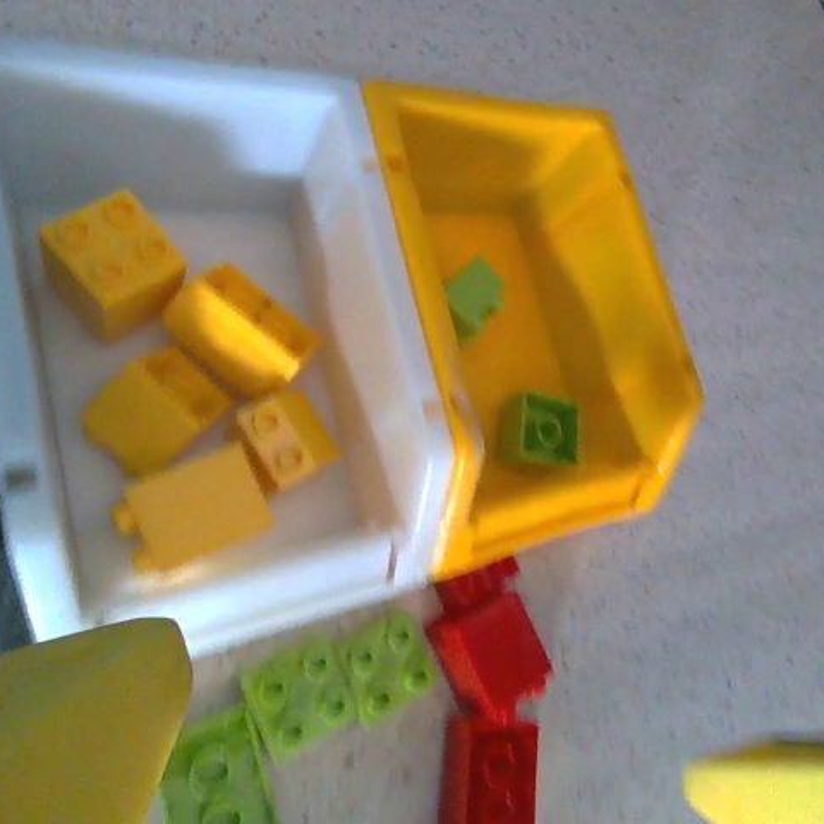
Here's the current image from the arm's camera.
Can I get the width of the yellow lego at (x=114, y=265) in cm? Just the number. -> 4
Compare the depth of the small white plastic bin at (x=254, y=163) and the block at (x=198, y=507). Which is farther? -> small white plastic bin
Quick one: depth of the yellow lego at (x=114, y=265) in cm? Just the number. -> 21
